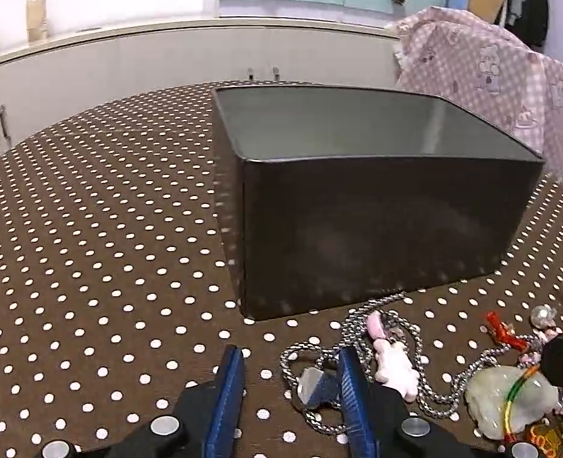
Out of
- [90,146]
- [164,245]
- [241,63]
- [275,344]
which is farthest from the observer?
[241,63]

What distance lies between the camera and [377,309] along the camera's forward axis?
0.151 meters

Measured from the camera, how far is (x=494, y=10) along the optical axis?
3.118ft

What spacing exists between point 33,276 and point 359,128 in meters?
0.194

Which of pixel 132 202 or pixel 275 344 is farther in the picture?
pixel 132 202

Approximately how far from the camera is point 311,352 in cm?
13.1

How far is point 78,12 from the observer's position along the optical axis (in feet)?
3.335

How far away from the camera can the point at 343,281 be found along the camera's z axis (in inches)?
5.64

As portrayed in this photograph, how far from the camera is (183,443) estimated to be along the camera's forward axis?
0.069 meters

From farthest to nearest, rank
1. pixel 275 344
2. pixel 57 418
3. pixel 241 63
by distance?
pixel 241 63 > pixel 275 344 > pixel 57 418

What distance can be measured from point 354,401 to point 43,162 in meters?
0.292

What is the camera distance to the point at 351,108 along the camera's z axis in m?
0.200

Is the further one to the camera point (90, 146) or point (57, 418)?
point (90, 146)

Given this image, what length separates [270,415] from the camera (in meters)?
0.109

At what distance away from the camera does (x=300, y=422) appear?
10.7cm

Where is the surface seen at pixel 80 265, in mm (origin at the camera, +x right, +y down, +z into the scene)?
(-98, 16, 161)

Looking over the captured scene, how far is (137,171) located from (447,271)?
0.205m

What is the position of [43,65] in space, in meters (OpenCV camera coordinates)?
(-0.598, -0.430, 0.730)

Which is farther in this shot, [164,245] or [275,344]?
[164,245]

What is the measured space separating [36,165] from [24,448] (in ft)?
0.785

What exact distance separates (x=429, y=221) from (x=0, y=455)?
0.182m

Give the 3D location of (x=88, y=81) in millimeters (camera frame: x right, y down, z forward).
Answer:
(-487, -385, 798)
